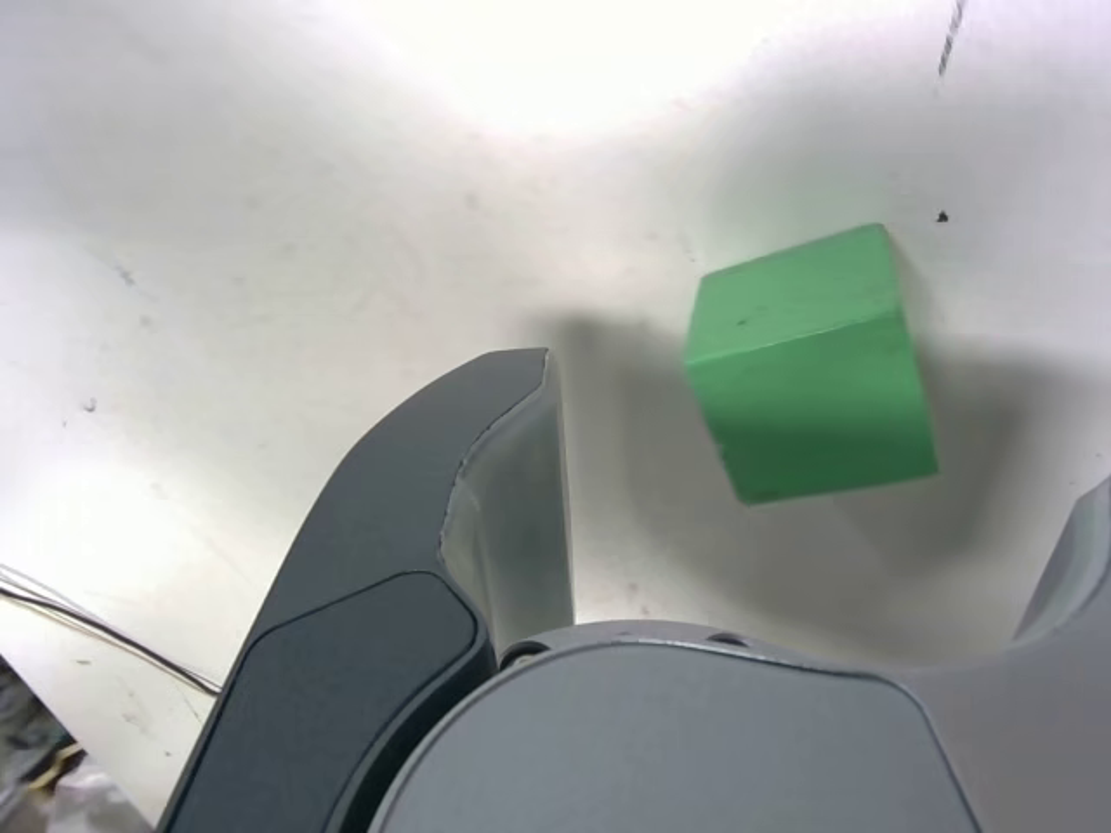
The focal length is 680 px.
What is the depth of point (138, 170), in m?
0.190
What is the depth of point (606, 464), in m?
0.207
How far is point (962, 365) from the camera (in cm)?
15.8
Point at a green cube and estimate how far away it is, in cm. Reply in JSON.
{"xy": [801, 354], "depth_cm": 12.2}
